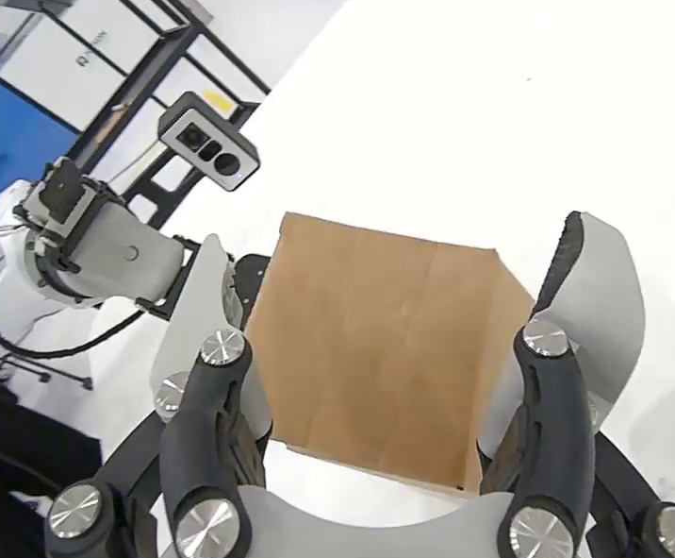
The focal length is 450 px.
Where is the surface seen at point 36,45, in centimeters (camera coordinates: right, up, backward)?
(-221.1, 168.1, -330.7)

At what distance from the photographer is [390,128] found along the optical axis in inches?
15.00

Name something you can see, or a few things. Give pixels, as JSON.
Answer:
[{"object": "carton", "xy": [386, 347]}]

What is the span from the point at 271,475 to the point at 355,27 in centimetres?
48.4

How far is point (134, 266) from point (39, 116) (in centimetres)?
392.0

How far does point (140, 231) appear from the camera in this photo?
0.879ft

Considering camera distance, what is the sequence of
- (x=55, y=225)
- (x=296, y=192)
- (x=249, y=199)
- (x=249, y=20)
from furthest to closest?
1. (x=249, y=20)
2. (x=249, y=199)
3. (x=296, y=192)
4. (x=55, y=225)

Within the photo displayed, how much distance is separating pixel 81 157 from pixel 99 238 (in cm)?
123.4

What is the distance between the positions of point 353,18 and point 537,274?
45.8 cm

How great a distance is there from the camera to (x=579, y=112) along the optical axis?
0.254m

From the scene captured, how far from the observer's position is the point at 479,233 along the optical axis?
0.269m

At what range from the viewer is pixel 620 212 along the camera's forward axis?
0.695ft

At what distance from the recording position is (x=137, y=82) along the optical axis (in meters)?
1.314

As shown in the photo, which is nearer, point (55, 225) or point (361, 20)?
point (55, 225)

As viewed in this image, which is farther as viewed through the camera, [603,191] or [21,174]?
[21,174]

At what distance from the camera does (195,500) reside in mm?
68

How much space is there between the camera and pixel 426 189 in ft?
1.040

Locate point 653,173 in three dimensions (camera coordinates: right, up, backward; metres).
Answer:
(0.159, 0.052, -0.207)
